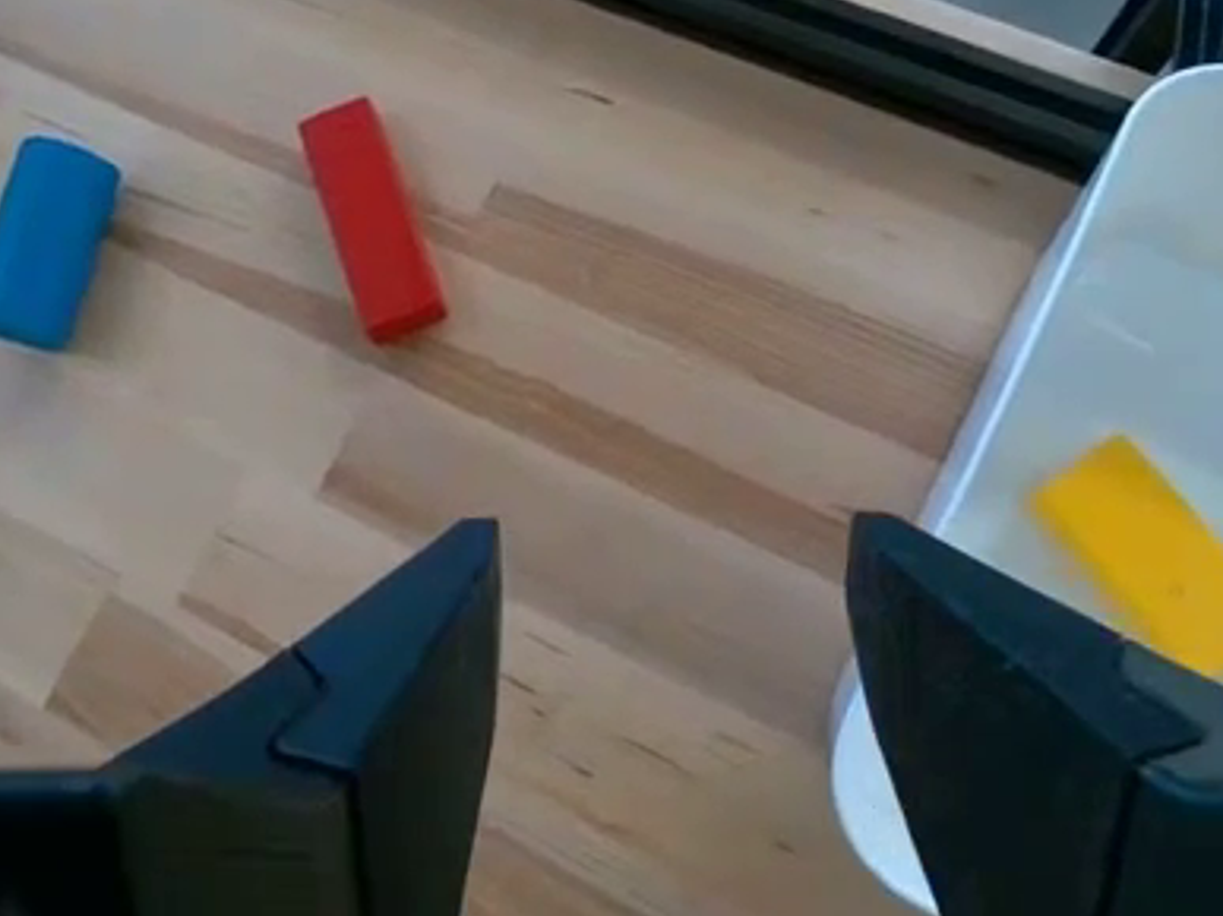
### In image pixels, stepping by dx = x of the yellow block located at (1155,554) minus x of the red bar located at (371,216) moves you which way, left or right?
right

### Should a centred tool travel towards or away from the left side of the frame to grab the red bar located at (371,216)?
towards

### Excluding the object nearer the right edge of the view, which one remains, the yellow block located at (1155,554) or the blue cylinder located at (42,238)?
the blue cylinder

